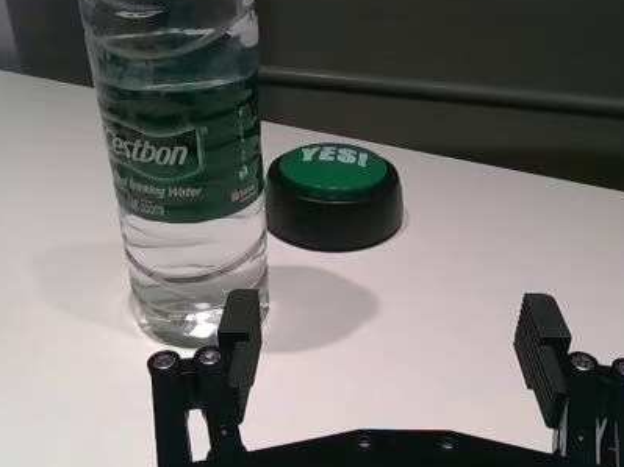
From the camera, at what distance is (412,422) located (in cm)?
25.1

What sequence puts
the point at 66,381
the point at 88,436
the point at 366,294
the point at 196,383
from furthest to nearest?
the point at 366,294 > the point at 66,381 > the point at 88,436 > the point at 196,383

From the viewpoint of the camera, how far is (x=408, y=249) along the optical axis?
0.361 meters

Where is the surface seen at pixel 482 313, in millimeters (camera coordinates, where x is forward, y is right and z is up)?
(310, 87, -41)

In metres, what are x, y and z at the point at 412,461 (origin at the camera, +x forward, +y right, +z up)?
(0.108, 0.018, -0.041)

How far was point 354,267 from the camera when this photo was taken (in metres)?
0.343

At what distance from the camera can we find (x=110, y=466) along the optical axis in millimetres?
234

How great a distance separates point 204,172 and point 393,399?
123mm

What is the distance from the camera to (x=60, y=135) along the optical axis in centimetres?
49.5

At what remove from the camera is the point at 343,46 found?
945 mm

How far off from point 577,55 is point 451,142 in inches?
9.08

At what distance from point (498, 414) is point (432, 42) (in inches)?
29.53

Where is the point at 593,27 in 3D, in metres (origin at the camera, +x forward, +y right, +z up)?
(0.831, 0.392, 0.287)

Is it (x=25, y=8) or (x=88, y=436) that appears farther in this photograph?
(x=25, y=8)

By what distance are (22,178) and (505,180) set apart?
0.338 m

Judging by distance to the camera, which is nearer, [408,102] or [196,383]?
[196,383]

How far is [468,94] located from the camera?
2.354ft

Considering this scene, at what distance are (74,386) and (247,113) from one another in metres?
0.138

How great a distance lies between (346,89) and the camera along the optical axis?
0.761 meters

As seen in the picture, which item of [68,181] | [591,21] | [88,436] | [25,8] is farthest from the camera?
[591,21]

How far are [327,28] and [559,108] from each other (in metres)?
0.388

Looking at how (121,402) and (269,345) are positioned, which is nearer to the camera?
(121,402)

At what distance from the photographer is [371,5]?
0.901 metres
